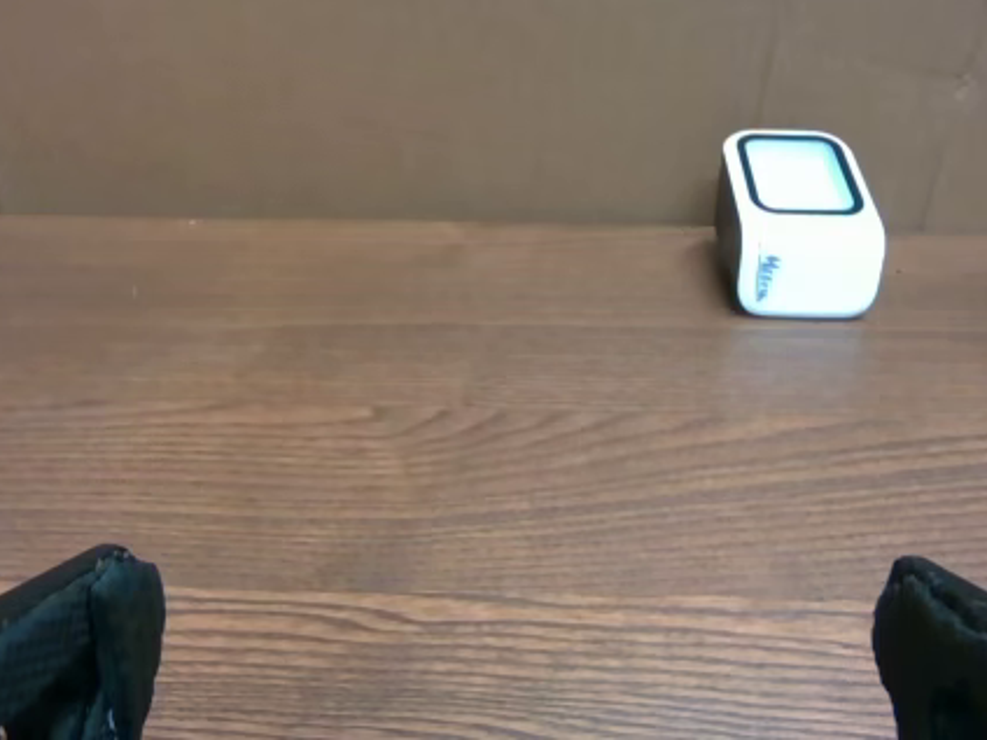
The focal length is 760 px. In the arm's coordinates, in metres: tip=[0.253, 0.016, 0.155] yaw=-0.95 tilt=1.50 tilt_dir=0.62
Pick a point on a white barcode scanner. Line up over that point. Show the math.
White barcode scanner: pixel (803, 222)
Going straight down, the gripper lands: below the picture
Error right in the picture ≈ 0.186 m
Error up in the picture ≈ 0.377 m
Picture right, in the arm's axes = (cos(yaw), sin(yaw)) = (cos(-0.95), sin(-0.95)) = (0.582, -0.813)
Picture up, in the arm's axes = (-sin(yaw), cos(yaw)) = (0.813, 0.582)
Move = error right * picture right + error up * picture up = 0.186 * (0.582, -0.813) + 0.377 * (0.813, 0.582) = (0.415, 0.068) m
Target = tip + move = (0.253, 0.016) + (0.415, 0.068) = (0.668, 0.084) m
Length of the move = sqrt(0.415^2 + 0.068^2) = 0.421 m
Lined up already (within 0.02 m)? 0.421 >= 0.02, so no
